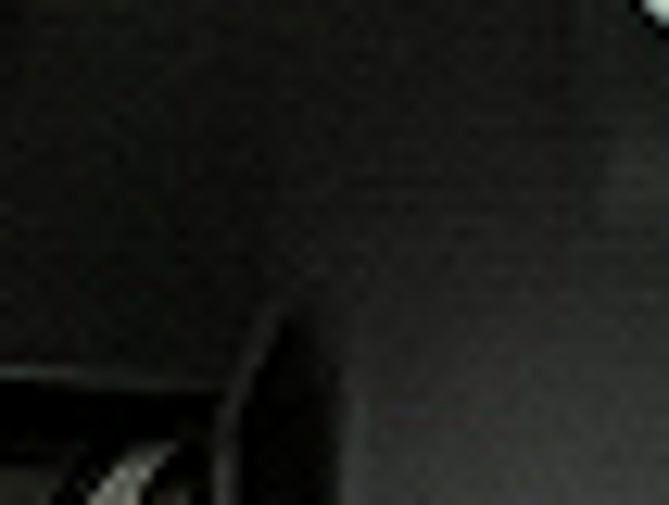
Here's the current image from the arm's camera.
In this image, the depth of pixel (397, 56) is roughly 0.442 m.
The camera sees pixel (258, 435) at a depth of 0.448 m.
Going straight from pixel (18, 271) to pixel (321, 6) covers 0.191 m.
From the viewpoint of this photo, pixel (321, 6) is 0.457 m away.
